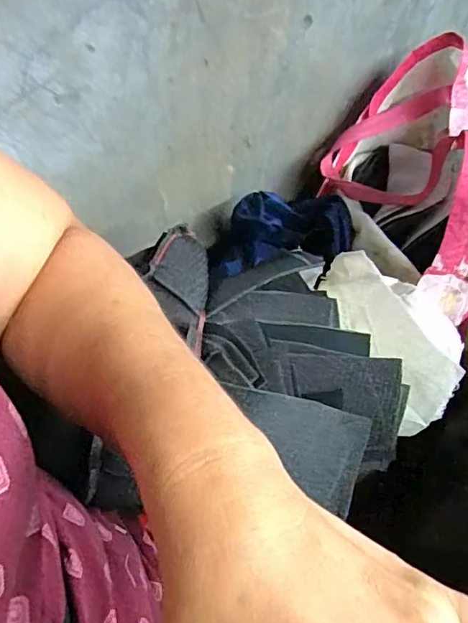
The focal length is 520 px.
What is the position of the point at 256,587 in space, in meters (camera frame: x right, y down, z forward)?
(0.006, 0.076, 0.136)

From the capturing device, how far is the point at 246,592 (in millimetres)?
136

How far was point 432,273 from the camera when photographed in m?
0.456

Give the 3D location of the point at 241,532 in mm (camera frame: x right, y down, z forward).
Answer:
(2, 64, 146)

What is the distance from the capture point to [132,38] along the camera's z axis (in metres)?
0.445

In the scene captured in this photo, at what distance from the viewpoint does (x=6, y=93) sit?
421mm

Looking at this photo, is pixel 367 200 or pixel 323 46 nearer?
pixel 323 46

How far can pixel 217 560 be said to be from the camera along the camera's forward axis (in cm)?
14.2

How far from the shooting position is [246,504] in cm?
15.2

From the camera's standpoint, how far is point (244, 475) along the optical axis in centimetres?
16.0

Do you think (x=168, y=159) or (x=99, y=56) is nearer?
(x=99, y=56)

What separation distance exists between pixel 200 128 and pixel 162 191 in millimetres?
77

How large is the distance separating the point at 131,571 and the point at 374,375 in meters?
0.214

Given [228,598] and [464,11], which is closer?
[228,598]

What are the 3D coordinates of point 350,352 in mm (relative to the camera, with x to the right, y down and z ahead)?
(89, 31, 390)

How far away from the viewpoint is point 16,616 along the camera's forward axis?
0.214 metres

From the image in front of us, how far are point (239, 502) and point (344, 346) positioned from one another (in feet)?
0.836

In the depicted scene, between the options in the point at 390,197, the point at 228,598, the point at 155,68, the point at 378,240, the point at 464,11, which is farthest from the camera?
the point at 464,11

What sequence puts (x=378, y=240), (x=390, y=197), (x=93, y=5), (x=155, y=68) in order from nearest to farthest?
1. (x=93, y=5)
2. (x=155, y=68)
3. (x=378, y=240)
4. (x=390, y=197)

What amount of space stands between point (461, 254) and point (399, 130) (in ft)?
0.884

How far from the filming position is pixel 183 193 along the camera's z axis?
0.596m

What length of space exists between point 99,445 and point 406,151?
53.9 cm

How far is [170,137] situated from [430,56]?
328mm
